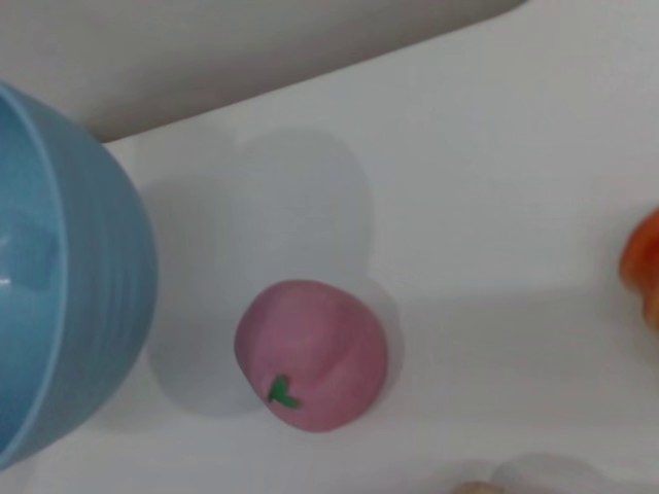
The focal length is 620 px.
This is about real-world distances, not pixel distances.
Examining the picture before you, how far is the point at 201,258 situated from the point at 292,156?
0.080 meters

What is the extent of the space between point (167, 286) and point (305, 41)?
17.0cm

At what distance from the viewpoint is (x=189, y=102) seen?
0.449 metres

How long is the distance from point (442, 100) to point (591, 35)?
0.235ft

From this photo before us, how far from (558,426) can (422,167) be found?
134mm

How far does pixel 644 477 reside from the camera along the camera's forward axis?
0.685 ft

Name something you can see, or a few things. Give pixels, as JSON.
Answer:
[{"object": "pastry", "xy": [476, 489]}]

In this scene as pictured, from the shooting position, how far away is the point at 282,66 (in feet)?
1.328

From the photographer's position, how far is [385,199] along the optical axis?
1.012ft

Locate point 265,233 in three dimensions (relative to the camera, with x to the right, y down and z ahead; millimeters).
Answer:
(-40, -9, 345)

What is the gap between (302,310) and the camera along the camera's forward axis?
0.254 metres

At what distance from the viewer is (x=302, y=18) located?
1.191ft

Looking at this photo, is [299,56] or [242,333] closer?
[242,333]

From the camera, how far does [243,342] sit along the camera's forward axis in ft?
0.868

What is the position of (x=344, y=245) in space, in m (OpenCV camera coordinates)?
(0.004, -0.001, 0.312)

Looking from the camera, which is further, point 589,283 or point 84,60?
point 84,60

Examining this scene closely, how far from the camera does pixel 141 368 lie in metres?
0.356

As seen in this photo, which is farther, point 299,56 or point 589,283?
point 299,56
